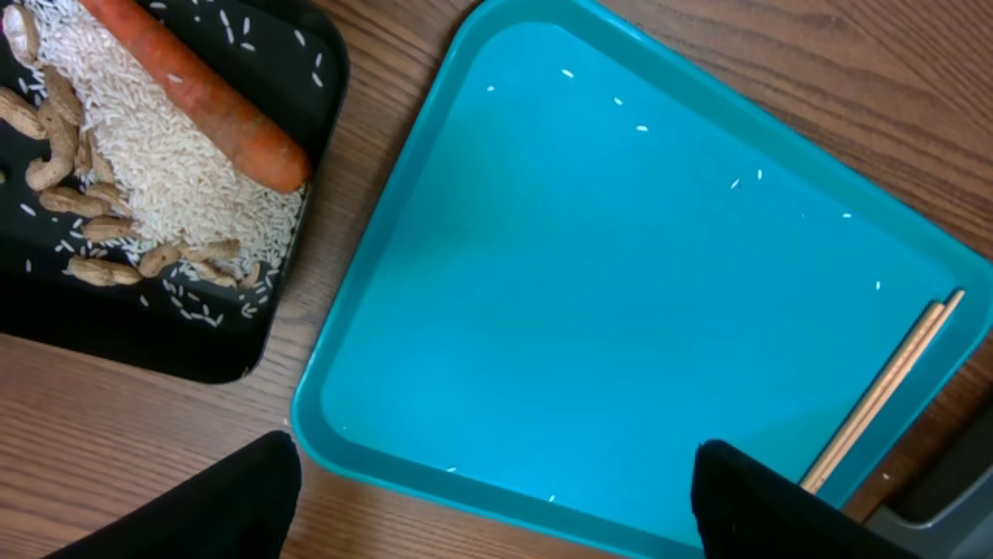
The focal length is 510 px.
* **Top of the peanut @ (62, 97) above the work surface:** 15 millimetres
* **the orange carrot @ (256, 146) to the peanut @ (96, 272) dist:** 114 millimetres
